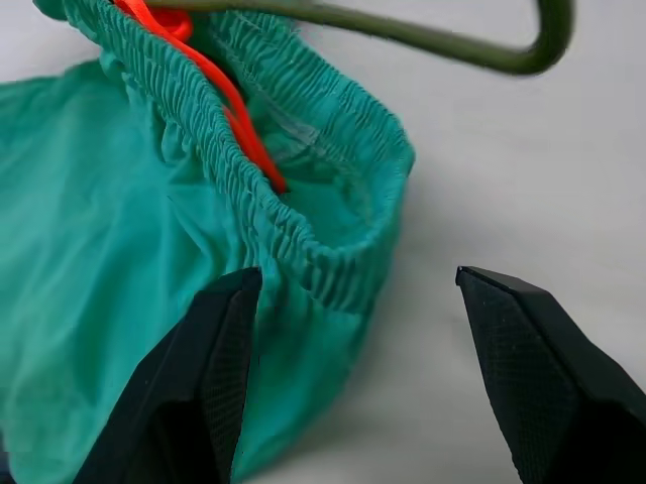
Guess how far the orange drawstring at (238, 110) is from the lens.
13.9 centimetres
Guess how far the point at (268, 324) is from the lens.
10.6 centimetres
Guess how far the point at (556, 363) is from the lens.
6.3 centimetres
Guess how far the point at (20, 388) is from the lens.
14.6 centimetres
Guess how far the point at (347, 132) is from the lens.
13.4 centimetres
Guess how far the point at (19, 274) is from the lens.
17.4 centimetres
